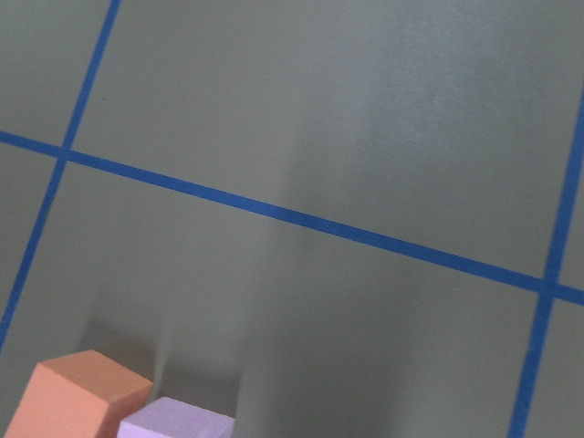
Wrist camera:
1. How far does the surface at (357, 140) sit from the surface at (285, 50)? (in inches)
Around 3.9 inches.
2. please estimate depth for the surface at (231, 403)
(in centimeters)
Looks like 32.2 centimeters.
